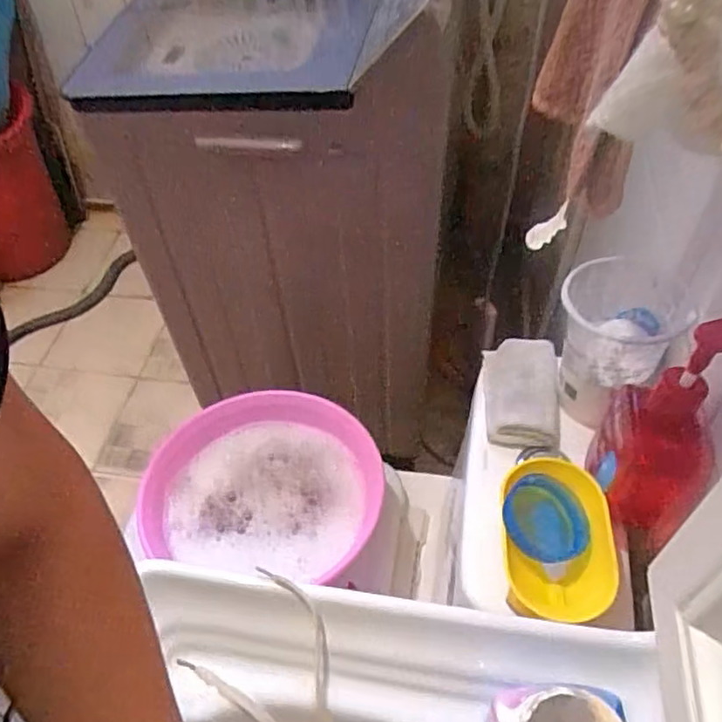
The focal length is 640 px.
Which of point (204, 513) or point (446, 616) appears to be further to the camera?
point (204, 513)

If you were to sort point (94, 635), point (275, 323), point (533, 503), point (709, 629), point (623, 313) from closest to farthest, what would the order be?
1. point (709, 629)
2. point (94, 635)
3. point (533, 503)
4. point (623, 313)
5. point (275, 323)

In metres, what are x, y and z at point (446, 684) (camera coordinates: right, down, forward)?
(0.069, 0.263, 0.509)

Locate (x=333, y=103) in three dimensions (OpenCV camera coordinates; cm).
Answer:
(-3.4, -31.5, 79.7)

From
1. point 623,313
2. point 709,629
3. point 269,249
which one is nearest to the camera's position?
point 709,629

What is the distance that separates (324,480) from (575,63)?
652 mm

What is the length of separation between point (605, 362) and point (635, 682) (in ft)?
0.935

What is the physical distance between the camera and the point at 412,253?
1.160 meters

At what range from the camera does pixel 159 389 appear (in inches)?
78.37

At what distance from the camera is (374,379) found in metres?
1.422

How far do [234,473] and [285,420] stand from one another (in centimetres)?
10.9

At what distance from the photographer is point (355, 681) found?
520 mm

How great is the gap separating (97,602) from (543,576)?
389mm

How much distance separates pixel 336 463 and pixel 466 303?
54.5 cm

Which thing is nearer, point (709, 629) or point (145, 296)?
point (709, 629)

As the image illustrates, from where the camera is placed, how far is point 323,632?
0.530 meters

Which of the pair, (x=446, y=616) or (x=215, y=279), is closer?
(x=446, y=616)

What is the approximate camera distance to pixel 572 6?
1.212 ft

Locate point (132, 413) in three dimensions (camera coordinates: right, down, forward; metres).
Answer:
(-0.754, 0.174, 2.075)

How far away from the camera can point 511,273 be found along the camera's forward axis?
1.258 meters

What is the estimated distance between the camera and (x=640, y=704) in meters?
0.477

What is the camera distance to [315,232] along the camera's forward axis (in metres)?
1.082

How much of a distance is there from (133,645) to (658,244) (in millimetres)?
597
